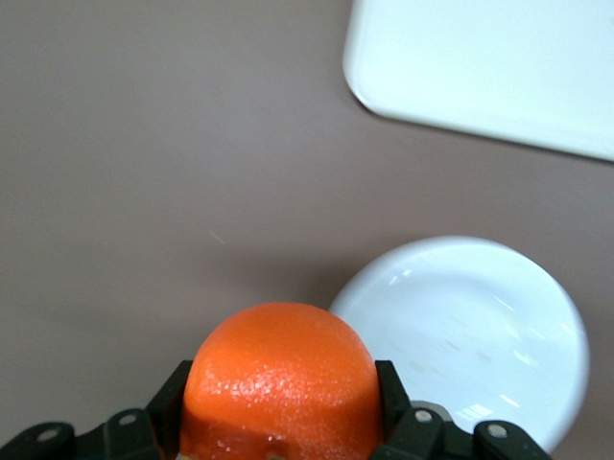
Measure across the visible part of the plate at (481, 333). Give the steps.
Physical size ≈ 14.9 cm
Edge pixels: (430, 401), (517, 253)
Size in the image = √((517 − 430)² + (401 − 253)²) = 172 px
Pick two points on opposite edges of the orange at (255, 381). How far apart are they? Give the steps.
Physical size ≈ 6.9 cm
Edge pixels: (187, 381), (377, 381)
Size in the image = 377 − 187 = 190 px
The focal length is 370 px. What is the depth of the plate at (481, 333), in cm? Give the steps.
Depth = focal length × physical size / size in the image = 370 × 14.9 / 172 = 32.1 cm
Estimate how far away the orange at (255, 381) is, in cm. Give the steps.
Depth = focal length × physical size / size in the image = 370 × 6.9 / 190 = 13.4 cm
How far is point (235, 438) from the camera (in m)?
0.119
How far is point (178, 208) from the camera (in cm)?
32.0
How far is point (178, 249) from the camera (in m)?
0.325
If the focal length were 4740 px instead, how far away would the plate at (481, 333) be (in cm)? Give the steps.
Depth = focal length × physical size / size in the image = 4740 × 14.9 / 172 = 410.6 cm
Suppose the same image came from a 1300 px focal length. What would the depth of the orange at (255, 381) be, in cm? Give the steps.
Depth = focal length × physical size / size in the image = 1300 × 6.9 / 190 = 47.2 cm
